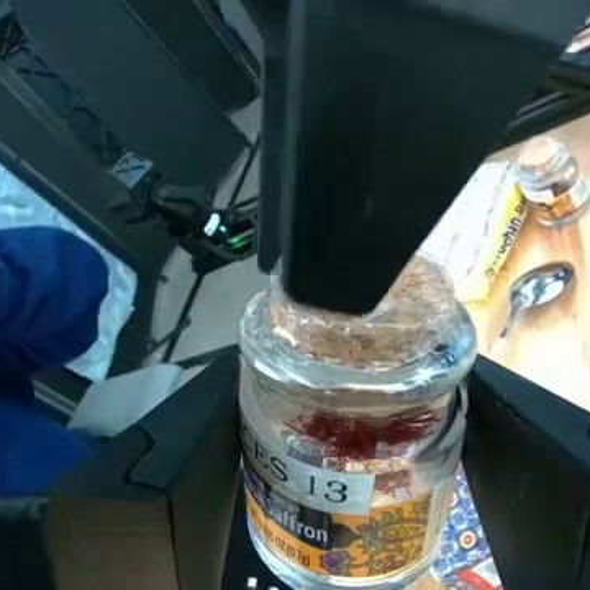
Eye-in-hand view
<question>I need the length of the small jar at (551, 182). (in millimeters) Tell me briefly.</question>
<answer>Best guess, 67 mm.</answer>
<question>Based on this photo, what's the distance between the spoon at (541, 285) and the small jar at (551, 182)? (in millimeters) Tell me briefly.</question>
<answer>Approximately 76 mm.</answer>
